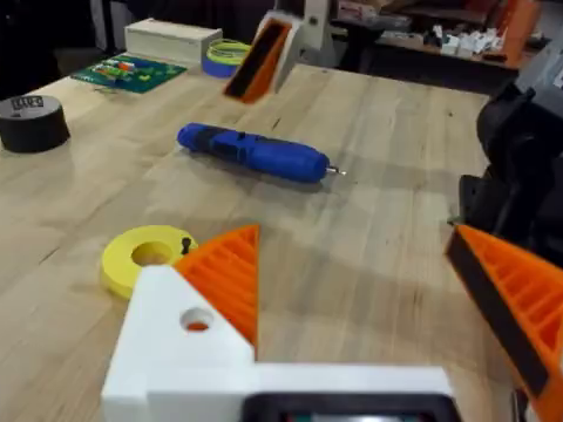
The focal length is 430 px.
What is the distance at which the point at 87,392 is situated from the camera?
288mm

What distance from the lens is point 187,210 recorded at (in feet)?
1.560

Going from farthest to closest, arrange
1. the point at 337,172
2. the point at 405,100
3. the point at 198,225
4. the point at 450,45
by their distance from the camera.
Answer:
the point at 450,45 → the point at 405,100 → the point at 337,172 → the point at 198,225

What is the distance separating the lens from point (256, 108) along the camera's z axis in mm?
738

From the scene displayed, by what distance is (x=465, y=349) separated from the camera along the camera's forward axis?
0.359 m

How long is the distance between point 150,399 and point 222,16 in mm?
1526

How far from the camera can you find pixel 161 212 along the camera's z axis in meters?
0.466

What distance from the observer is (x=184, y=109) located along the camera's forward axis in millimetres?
706

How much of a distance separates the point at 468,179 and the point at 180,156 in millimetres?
383

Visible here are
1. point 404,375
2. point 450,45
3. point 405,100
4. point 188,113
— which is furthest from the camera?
point 450,45

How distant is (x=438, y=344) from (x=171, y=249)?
0.808 feet

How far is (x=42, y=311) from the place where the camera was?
0.340 metres

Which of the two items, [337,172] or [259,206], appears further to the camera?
[337,172]

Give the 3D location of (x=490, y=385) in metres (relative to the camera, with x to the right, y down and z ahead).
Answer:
(0.158, 0.132, 0.334)

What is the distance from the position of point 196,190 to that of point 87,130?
0.746ft

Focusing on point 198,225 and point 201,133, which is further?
point 201,133

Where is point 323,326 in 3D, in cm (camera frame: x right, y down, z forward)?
(3.5, 9.7, 36.1)

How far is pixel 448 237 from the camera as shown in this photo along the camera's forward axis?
19.18 inches

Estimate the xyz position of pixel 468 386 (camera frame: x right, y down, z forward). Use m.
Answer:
(0.140, 0.132, 0.331)

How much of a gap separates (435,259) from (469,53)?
1408mm

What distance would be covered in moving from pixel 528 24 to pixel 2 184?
168.6cm

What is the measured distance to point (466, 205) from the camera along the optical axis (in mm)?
528

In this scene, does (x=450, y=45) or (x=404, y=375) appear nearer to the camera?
(x=404, y=375)
